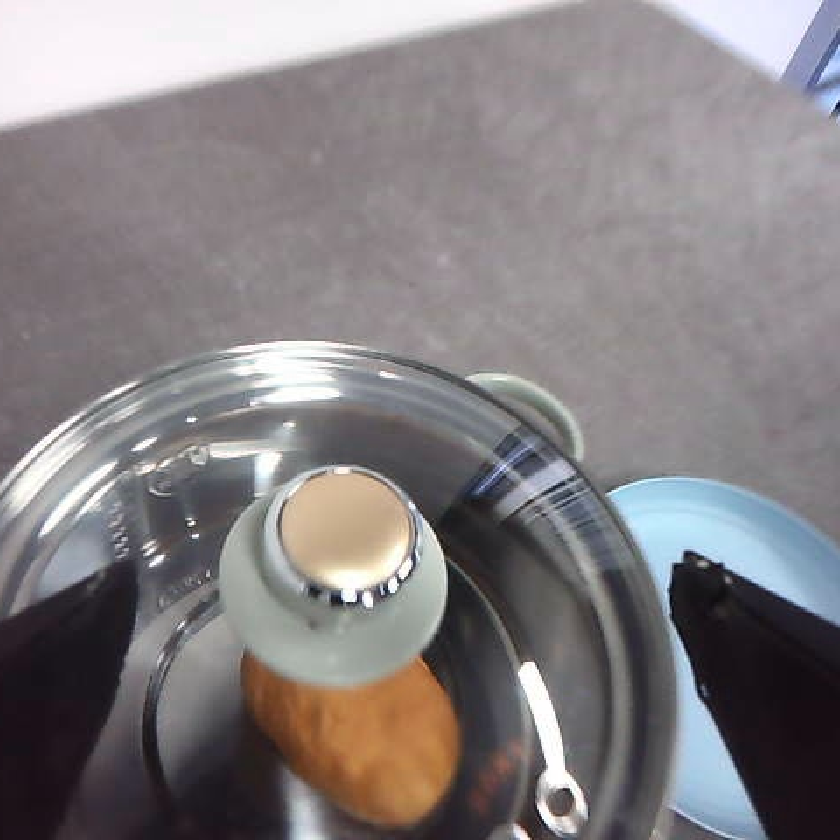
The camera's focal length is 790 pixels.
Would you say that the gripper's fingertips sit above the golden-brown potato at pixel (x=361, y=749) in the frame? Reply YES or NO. YES.
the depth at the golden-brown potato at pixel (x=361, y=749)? About 28.1 centimeters.
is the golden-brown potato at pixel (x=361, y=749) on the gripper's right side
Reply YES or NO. NO
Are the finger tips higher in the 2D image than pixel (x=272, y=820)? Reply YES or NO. YES.
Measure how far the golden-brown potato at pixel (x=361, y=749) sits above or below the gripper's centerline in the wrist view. Roughly 13.6 centimeters down.
